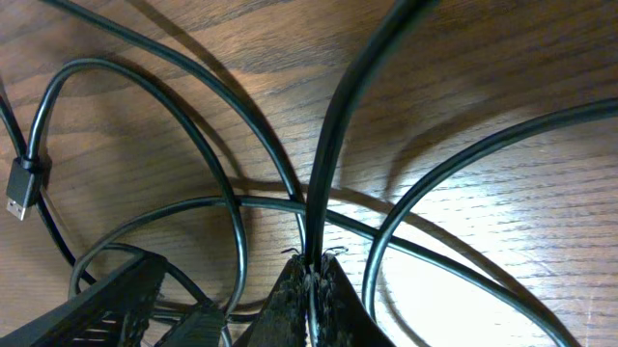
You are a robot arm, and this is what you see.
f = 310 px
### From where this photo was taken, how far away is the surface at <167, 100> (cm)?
12.8

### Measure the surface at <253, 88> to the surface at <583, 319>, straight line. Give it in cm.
14.0

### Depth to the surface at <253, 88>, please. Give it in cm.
11.6

